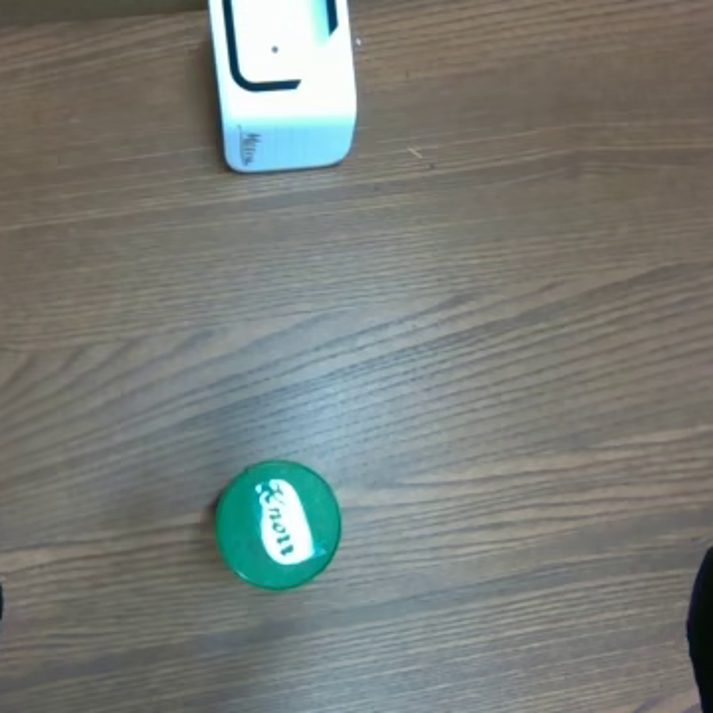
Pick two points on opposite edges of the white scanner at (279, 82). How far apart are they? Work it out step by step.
True size ≈ 8.8 cm
Endpoints: (218, 88), (354, 76)
Size in pixels = √((354 - 218)² + (88 - 76)²) = 137 px
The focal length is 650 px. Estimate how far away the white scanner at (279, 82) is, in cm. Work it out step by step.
Depth = focal length × true size / size in pixels = 650 × 8.8 / 137 = 41.8 cm
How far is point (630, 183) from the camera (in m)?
0.495
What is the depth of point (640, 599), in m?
0.423
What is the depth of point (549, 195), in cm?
48.6
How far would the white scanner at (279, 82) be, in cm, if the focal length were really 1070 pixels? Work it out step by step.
Depth = focal length × true size / size in pixels = 1070 × 8.8 / 137 = 68.7 cm
